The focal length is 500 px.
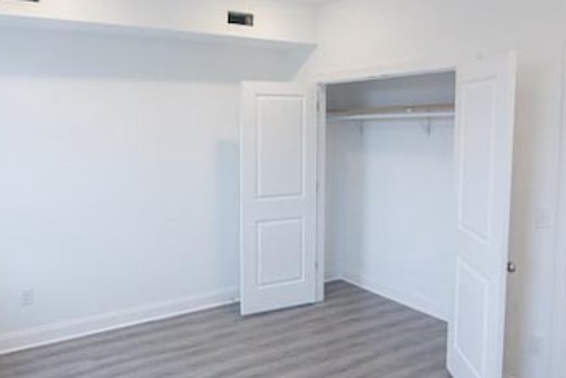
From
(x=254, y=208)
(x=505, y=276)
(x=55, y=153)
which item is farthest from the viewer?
(x=254, y=208)

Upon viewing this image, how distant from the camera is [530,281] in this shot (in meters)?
3.14

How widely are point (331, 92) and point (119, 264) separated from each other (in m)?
2.78

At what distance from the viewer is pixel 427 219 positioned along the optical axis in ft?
14.8

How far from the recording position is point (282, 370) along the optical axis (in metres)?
3.51

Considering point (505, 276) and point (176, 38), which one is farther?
point (176, 38)

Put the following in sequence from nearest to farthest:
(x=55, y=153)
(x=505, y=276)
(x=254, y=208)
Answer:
(x=505, y=276)
(x=55, y=153)
(x=254, y=208)

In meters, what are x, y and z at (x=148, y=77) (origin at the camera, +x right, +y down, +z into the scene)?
(-1.15, -0.95, 4.10)

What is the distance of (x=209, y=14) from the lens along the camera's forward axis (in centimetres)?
389

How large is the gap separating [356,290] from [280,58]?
246 cm

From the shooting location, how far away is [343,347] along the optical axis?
12.8 ft

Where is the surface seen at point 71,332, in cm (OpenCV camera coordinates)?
(-170, 114, 394)

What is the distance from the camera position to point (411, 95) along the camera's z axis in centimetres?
459

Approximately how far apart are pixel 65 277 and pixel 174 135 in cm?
147

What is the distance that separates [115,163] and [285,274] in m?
1.84

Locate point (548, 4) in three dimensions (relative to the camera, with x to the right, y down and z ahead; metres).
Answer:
(1.50, -1.06, 2.90)

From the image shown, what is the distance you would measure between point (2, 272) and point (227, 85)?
2.44 meters

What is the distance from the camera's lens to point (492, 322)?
2889mm

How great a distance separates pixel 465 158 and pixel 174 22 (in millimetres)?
2317

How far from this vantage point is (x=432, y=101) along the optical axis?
4415 millimetres

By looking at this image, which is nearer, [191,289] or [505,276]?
[505,276]

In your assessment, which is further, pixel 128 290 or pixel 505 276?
pixel 128 290

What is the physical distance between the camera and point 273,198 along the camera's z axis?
178 inches
